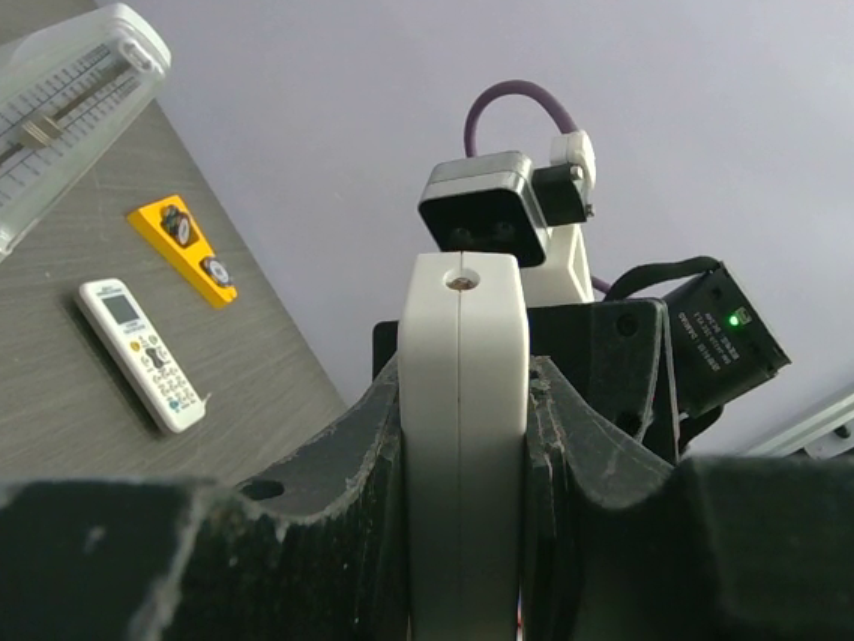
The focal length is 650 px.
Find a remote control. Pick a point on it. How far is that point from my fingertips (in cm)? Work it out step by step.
Where the fingertips would meet: at (473, 362), depth ≈ 14.9 cm
Remote control: at (110, 306), depth ≈ 48.6 cm
Forward = object depth - fingertip depth = 48.6 - 14.9 = 33.7 cm
Right of the fingertips ≈ -28.2 cm
Down from the fingertips ≈ 0.0 cm
Straight-line distance = sqrt(forward^2 + right^2 + down^2) = sqrt(33.7^2 + (-28.2)^2 + 0.0^2) = 43.9 cm
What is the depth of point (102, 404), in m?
0.456
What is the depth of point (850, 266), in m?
0.854
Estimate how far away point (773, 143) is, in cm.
84.4
